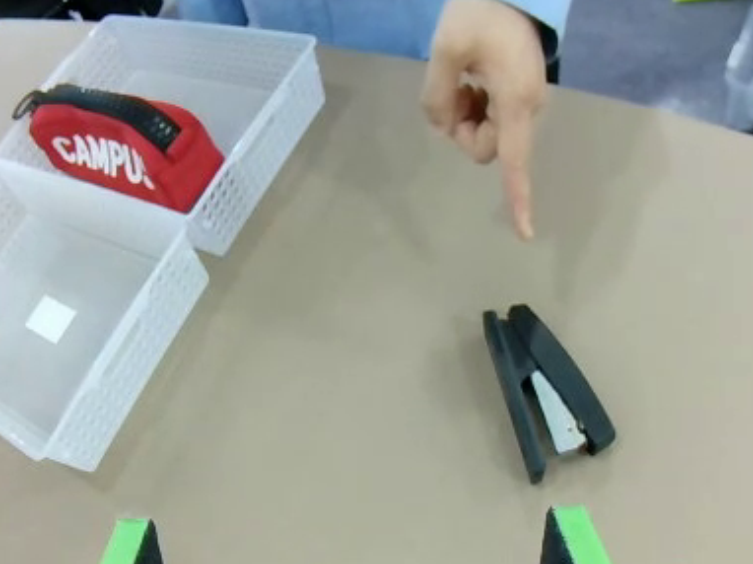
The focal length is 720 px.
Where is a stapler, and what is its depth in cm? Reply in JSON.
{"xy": [535, 371], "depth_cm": 46.5}
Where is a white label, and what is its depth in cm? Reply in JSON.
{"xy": [50, 322], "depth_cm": 63.4}
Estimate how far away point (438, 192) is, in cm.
58.2
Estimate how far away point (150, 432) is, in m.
0.552
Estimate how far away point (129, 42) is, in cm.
73.3
